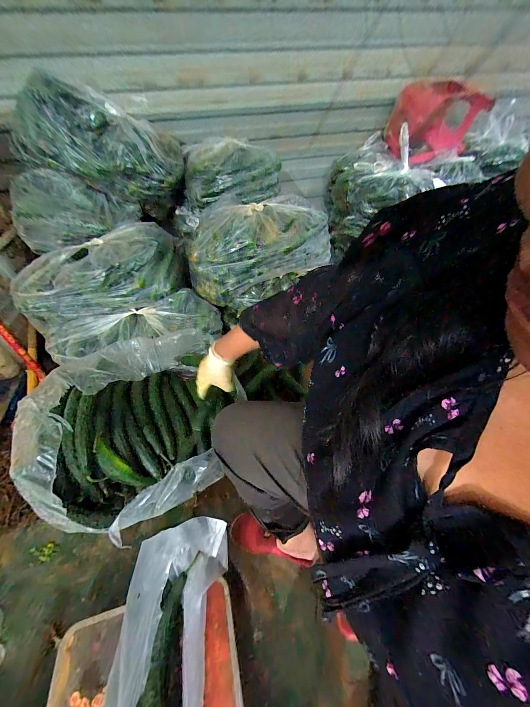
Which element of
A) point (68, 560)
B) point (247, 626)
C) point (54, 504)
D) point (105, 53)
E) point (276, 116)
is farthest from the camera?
point (276, 116)

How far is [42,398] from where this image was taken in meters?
0.555

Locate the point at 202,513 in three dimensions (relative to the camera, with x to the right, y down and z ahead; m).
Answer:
(-0.187, 0.475, 0.745)

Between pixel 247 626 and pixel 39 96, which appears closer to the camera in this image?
pixel 247 626

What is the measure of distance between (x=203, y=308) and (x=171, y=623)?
2.449 feet

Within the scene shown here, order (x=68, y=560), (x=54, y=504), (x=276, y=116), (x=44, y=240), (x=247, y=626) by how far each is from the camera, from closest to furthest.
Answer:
(x=54, y=504), (x=247, y=626), (x=68, y=560), (x=44, y=240), (x=276, y=116)

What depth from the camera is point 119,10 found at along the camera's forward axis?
777mm

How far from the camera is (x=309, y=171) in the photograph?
1.543 meters

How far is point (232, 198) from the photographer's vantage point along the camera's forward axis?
2.917 ft

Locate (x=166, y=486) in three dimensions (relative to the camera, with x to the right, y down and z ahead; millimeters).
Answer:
(-206, 279, 524)

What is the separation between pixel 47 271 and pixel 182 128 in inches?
35.77

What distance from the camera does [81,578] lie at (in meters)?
0.638

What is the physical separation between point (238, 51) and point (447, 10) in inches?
53.94

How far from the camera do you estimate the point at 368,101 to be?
1.387m

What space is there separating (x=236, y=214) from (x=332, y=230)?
524mm

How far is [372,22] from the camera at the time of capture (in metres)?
1.236

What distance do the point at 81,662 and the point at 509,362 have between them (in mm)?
821

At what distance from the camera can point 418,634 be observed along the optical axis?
14.3 cm

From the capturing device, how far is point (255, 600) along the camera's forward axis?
59.0cm

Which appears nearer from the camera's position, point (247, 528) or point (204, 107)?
point (247, 528)

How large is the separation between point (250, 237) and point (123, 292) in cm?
41.3

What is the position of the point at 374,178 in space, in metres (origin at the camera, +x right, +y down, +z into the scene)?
(0.451, -0.719, 1.032)
